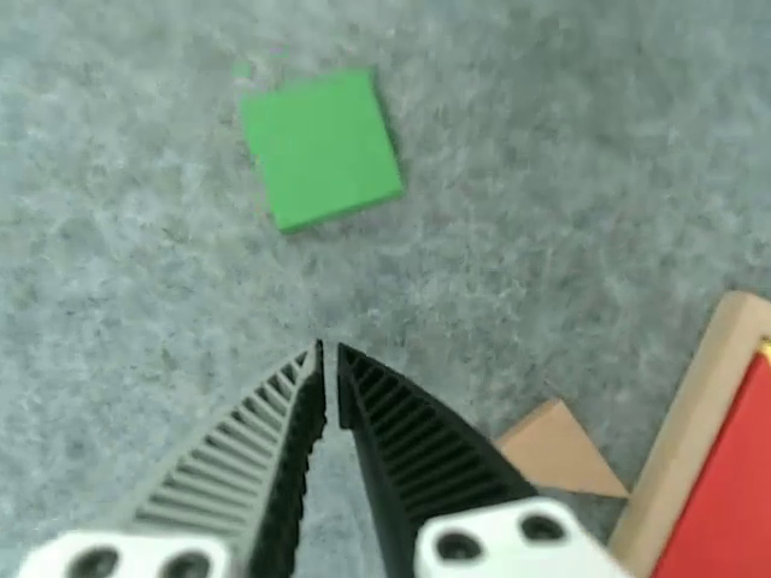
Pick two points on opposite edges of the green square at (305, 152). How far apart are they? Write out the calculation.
Real size ≈ 3.7 cm
Edges: (257, 167), (386, 128)
Apparent size = sqrt((386 - 257)^2 + (167 - 128)^2) = 135 px
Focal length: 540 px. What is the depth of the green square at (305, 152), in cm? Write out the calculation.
Depth = focal length * real size / apparent size = 540 * 3.7 / 135 = 14.8 cm
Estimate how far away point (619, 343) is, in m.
0.156
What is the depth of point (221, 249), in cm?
15.3
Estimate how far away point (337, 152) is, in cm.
14.8
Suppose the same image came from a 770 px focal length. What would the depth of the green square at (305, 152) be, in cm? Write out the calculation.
Depth = focal length * real size / apparent size = 770 * 3.7 / 135 = 21.1 cm
